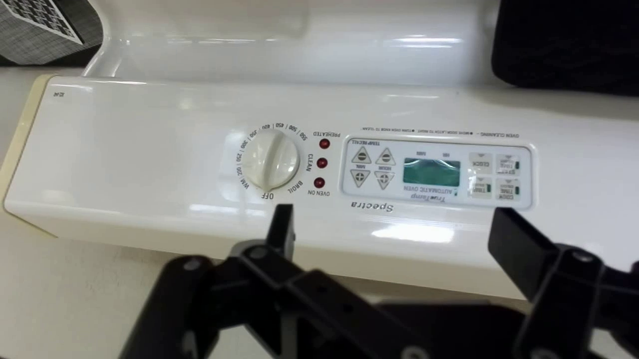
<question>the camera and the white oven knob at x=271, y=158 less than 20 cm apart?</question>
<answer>no</answer>
